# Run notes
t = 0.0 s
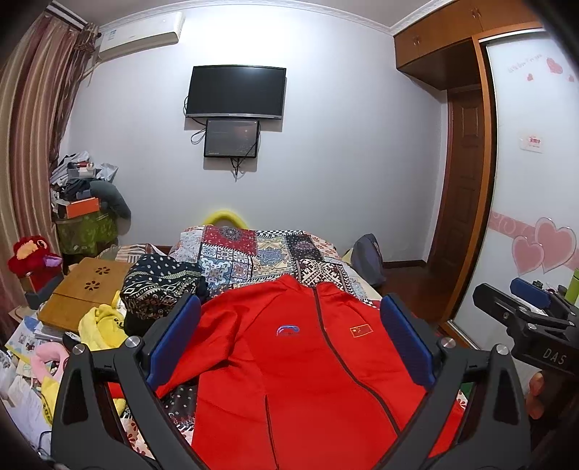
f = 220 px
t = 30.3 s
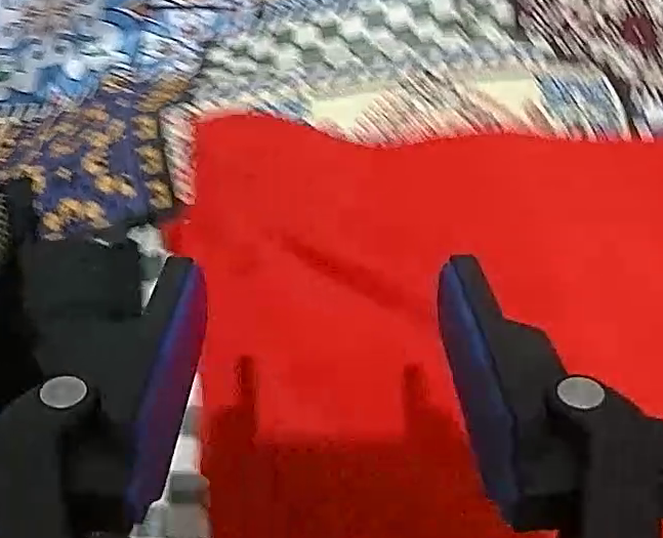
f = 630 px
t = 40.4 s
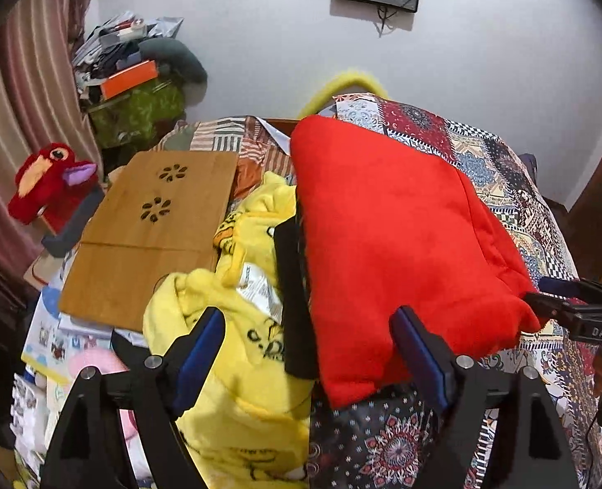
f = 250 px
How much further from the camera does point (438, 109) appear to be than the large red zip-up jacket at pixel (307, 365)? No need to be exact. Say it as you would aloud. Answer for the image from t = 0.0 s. four feet
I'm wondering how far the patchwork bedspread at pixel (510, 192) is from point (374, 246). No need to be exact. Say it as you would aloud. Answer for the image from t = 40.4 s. two feet
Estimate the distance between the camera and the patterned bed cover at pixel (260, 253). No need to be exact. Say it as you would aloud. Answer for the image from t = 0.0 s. three feet
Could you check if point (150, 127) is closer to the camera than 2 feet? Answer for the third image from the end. no
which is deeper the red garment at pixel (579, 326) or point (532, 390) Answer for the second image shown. the red garment at pixel (579, 326)
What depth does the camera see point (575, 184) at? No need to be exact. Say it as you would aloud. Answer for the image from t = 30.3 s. one foot
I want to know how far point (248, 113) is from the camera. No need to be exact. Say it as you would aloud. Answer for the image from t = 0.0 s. five feet
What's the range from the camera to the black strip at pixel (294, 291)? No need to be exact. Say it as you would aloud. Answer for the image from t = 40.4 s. one foot
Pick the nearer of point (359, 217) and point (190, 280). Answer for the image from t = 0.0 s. point (190, 280)
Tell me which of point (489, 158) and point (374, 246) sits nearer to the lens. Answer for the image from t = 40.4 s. point (374, 246)
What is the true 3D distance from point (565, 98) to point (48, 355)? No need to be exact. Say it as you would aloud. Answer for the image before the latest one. one foot
